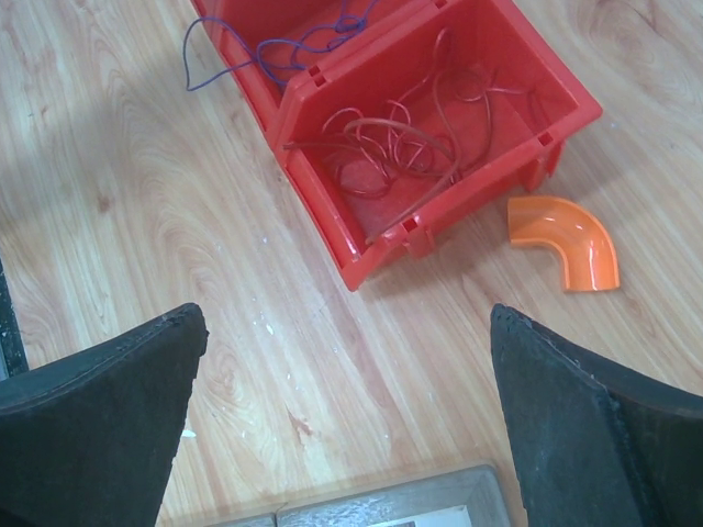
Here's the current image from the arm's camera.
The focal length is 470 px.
1. Which is the more faraway one, the surface at x=159, y=417 or the surface at x=11, y=200?
Options: the surface at x=11, y=200 | the surface at x=159, y=417
the surface at x=11, y=200
2. Distance of the surface at x=399, y=190 relative to the surface at x=159, y=417?
Options: 18.4 inches | 6.0 inches | 3.4 inches | 10.5 inches
10.5 inches
3. Determine whether the surface at x=483, y=276 is located at a distance greater than 26 inches from the camera.
Options: Yes | No
No
